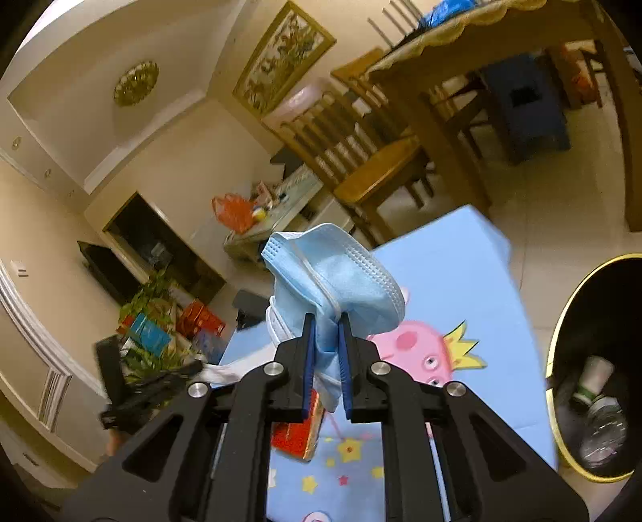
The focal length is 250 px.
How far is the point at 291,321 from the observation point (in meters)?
0.126

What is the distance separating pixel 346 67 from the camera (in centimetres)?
103.3

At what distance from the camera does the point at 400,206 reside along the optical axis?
151.6 cm

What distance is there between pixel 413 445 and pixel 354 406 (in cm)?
2.2

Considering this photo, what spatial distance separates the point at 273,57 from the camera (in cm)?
215.5

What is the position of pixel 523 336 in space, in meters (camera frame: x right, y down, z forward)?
(0.188, 0.073, 0.168)

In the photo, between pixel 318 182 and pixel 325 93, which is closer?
pixel 325 93

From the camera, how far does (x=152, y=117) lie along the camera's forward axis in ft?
8.385

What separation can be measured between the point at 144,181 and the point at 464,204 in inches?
151.57

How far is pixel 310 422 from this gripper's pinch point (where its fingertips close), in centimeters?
18.0

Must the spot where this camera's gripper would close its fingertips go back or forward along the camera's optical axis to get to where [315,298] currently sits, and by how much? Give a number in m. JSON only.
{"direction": "back", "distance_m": 0.023}

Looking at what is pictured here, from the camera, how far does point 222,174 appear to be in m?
3.405

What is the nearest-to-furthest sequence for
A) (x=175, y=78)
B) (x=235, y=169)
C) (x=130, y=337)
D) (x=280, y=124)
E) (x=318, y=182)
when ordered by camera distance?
1. (x=130, y=337)
2. (x=280, y=124)
3. (x=318, y=182)
4. (x=175, y=78)
5. (x=235, y=169)

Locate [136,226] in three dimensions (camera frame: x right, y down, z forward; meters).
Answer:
(-2.741, -0.472, 2.823)

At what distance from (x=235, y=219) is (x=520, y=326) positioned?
2.134 meters

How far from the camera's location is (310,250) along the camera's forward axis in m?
0.114

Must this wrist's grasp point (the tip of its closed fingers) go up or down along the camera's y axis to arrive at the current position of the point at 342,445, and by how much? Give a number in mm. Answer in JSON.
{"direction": "down", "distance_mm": 162}

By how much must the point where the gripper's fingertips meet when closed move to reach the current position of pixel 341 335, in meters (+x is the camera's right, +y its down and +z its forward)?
(0.006, -0.006, -0.032)

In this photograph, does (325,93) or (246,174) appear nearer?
(325,93)

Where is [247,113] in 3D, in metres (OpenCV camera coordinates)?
(-1.177, -2.247, 3.198)

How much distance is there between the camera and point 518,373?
149mm

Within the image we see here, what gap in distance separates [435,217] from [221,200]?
179.7 cm

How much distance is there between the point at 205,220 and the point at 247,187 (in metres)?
0.838

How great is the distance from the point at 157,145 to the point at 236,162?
4.504 ft

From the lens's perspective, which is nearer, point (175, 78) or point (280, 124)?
point (280, 124)

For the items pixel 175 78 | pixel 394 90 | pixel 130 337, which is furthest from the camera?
pixel 175 78

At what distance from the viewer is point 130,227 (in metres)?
2.773
